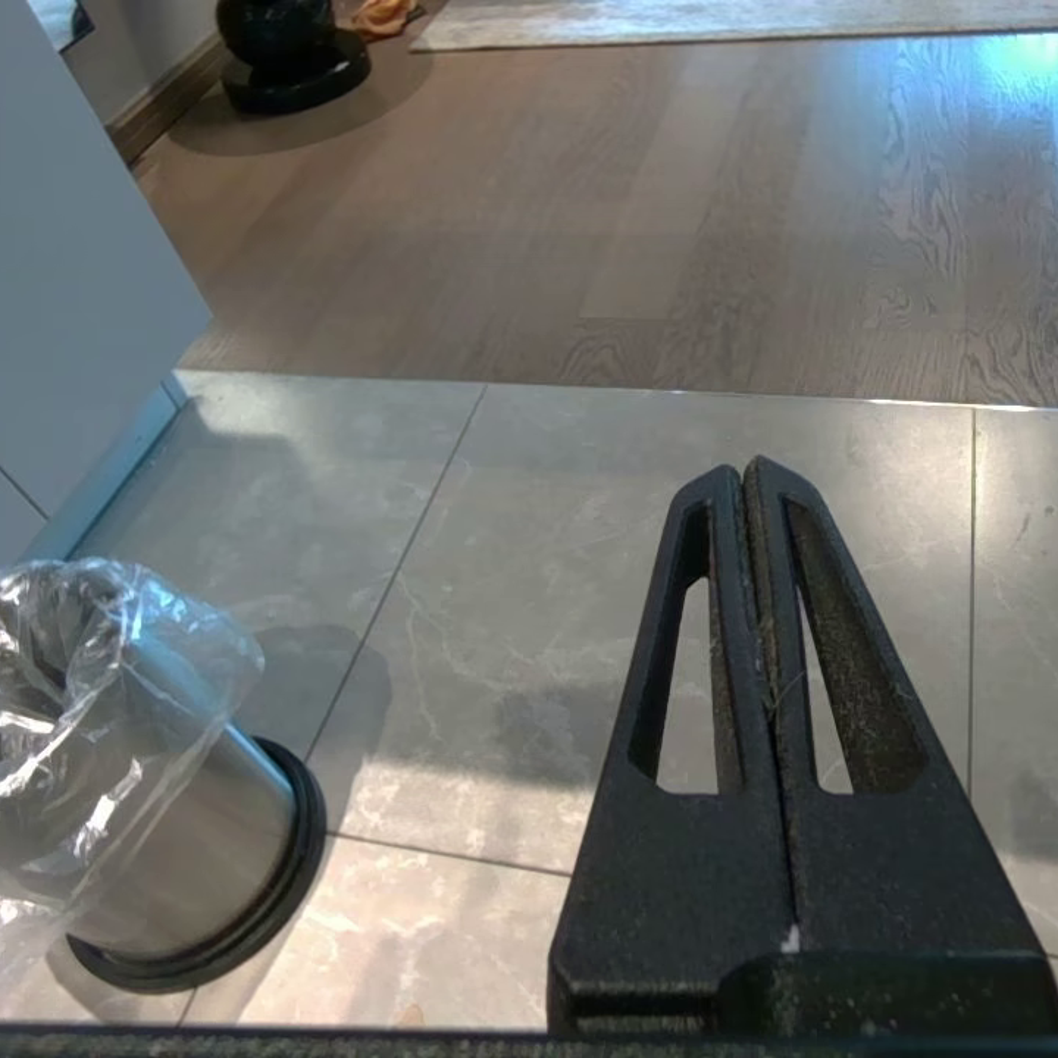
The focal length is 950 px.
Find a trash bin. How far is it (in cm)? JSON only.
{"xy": [53, 795], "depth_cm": 57.7}
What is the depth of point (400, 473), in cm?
111.4
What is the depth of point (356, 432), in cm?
116.9
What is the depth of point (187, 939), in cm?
75.2
